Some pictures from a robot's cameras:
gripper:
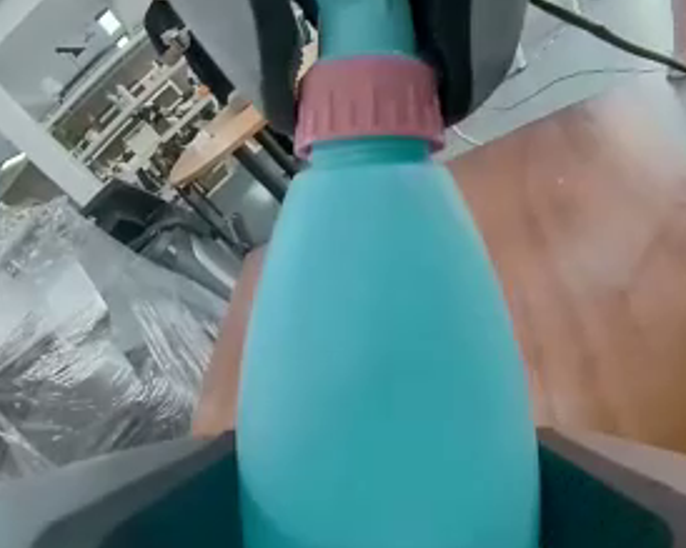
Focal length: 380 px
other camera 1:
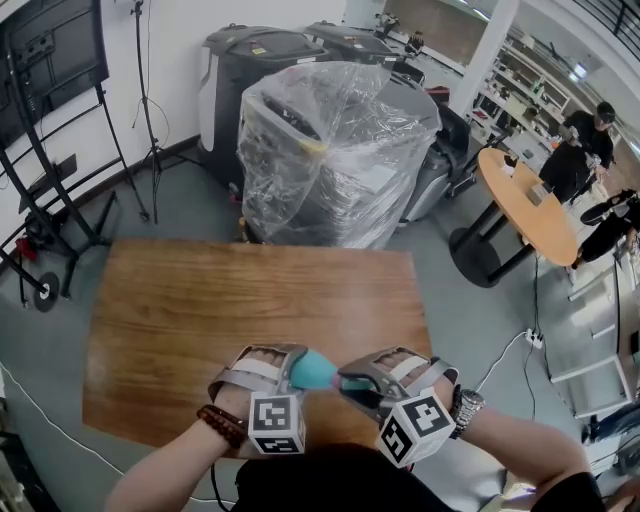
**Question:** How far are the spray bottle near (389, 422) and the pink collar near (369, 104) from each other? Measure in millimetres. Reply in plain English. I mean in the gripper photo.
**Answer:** approx 54 millimetres

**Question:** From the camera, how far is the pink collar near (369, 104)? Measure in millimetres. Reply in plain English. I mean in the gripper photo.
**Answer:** I'd estimate 63 millimetres.

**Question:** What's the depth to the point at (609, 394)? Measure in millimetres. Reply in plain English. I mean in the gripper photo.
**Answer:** That's 198 millimetres.

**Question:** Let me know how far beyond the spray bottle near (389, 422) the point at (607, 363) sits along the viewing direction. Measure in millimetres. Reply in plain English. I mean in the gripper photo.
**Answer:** Roughly 151 millimetres.

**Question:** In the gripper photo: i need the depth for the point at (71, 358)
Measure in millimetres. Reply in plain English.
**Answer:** 462 millimetres.

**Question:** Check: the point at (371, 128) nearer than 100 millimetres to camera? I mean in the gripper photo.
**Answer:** Yes.

